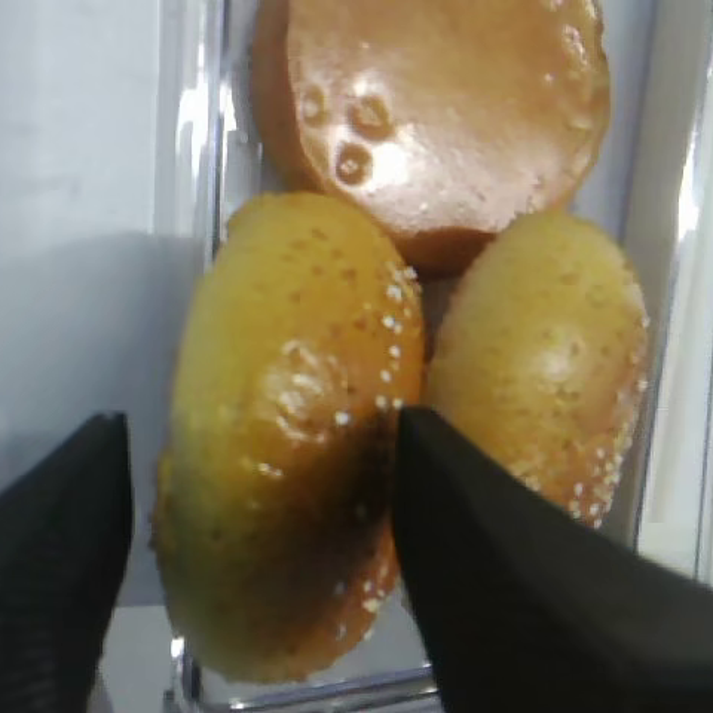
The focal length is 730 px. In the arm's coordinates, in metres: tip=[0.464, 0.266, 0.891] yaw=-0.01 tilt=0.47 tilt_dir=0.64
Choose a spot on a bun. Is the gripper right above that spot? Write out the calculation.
Bun: pixel (446, 115)
Spot straight below the gripper: (260, 490)
Offset right in the picture ≈ 0.063 m
Offset up in the picture ≈ 0.071 m
Picture right, in the arm's axes = (cos(yaw), sin(yaw)) = (cos(-0.01), sin(-0.01)) = (1.000, -0.010)
Picture up, in the arm's axes = (-sin(yaw), cos(yaw)) = (0.010, 1.000)
Move = offset right * picture right + offset up * picture up = 0.063 * (1.000, -0.010) + 0.071 * (0.010, 1.000) = (0.064, 0.070) m
Target = tip + move = (0.464, 0.266) + (0.064, 0.070) = (0.528, 0.336) m
Length of the move = sqrt(0.064^2 + 0.070^2) = 0.095 m
Lined up (within 0.02 m)? 0.095 >= 0.02, so no
